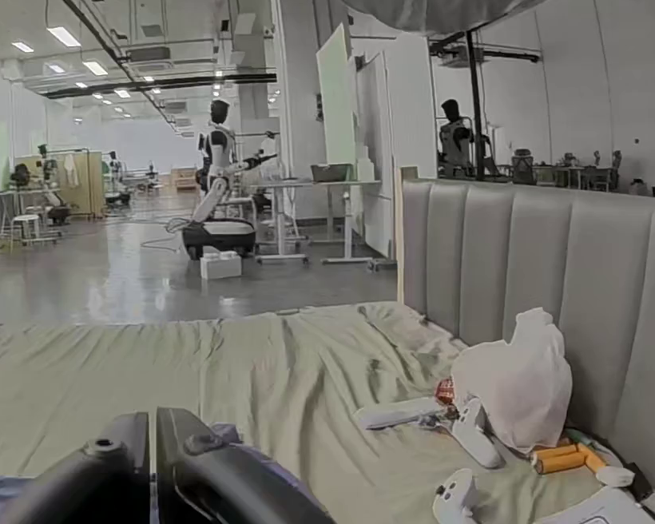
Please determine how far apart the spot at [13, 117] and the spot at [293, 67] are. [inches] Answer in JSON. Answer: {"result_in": 192.5}
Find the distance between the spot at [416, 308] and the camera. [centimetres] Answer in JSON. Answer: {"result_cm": 123.9}
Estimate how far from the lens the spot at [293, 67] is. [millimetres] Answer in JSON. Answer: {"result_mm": 5767}
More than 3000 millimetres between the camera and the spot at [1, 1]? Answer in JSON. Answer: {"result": true}
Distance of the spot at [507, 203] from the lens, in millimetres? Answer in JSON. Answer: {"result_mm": 854}
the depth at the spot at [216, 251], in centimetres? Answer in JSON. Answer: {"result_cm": 393.7}
